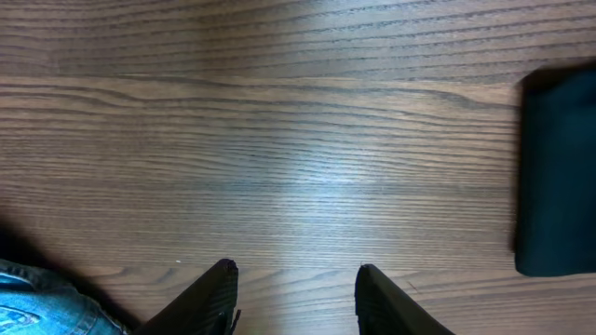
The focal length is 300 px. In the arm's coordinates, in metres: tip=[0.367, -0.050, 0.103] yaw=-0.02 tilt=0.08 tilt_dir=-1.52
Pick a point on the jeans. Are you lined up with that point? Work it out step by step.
Jeans: pixel (47, 308)
Spot straight below the gripper: (297, 131)
Offset right in the image ≈ -0.187 m
Offset up in the image ≈ -0.131 m
Image right, in the arm's axes = (cos(yaw), sin(yaw)) = (cos(-0.02), sin(-0.02)) = (1.000, -0.020)
Image up, in the arm's axes = (-sin(yaw), cos(yaw)) = (0.020, 1.000)
Move = offset right * image right + offset up * image up = -0.187 * (1.000, -0.020) + (-0.131) * (0.020, 1.000) = (-0.190, -0.127) m
Target = tip + move = (0.367, -0.050) + (-0.190, -0.127) = (0.177, -0.177) m
Length of the move = sqrt((-0.190)^2 + (-0.127)^2) = 0.229 m
Lined up (within 0.02 m)? 0.229 >= 0.02, so no
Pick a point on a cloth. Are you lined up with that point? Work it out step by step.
Cloth: pixel (555, 238)
Spot straight below the gripper: (297, 131)
Offset right in the image ≈ 0.204 m
Offset up in the image ≈ -0.087 m
Image right, in the arm's axes = (cos(yaw), sin(yaw)) = (cos(-0.02), sin(-0.02)) = (1.000, -0.020)
Image up, in the arm's axes = (-sin(yaw), cos(yaw)) = (0.020, 1.000)
Move = offset right * image right + offset up * image up = 0.204 * (1.000, -0.020) + (-0.087) * (0.020, 1.000) = (0.202, -0.091) m
Target = tip + move = (0.367, -0.050) + (0.202, -0.091) = (0.569, -0.141) m
Length of the move = sqrt(0.202^2 + (-0.091)^2) = 0.222 m
Lined up (within 0.02 m)? 0.222 >= 0.02, so no
